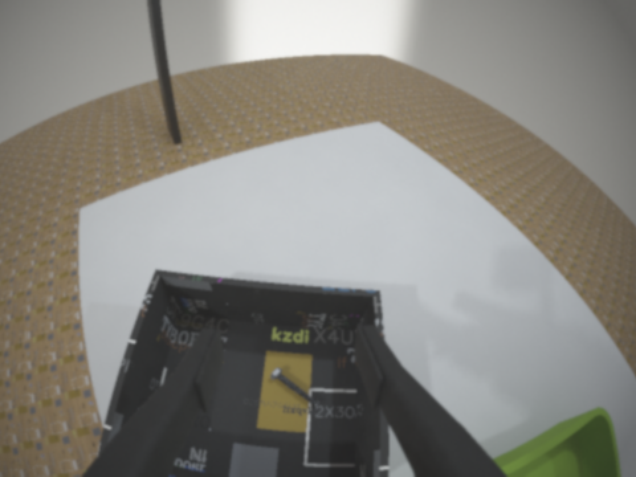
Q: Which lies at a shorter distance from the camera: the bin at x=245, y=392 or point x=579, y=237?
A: bin at x=245, y=392
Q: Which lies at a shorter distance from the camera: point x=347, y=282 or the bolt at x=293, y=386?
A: bolt at x=293, y=386
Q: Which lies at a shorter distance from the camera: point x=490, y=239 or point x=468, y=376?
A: point x=468, y=376
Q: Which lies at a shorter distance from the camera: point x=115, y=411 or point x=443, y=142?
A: point x=115, y=411
